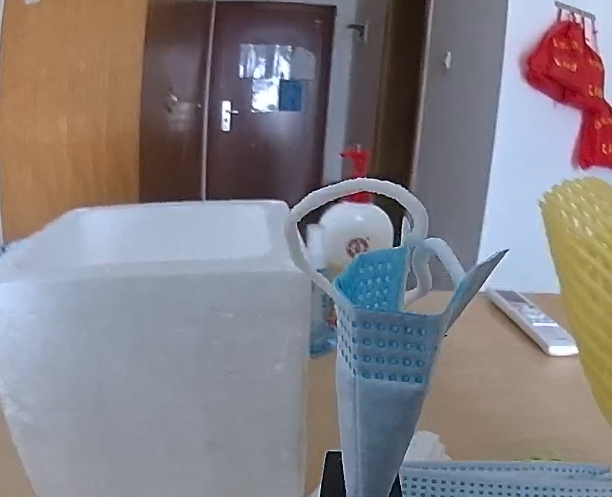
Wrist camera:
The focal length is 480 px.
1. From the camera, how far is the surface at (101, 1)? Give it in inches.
57.5 inches
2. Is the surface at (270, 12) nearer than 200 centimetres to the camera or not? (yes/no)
no
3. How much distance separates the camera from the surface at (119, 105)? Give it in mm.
1579 millimetres
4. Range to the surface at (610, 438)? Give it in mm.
332 millimetres
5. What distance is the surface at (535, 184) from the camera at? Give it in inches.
67.7 inches
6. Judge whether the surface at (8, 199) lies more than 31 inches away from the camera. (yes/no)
yes
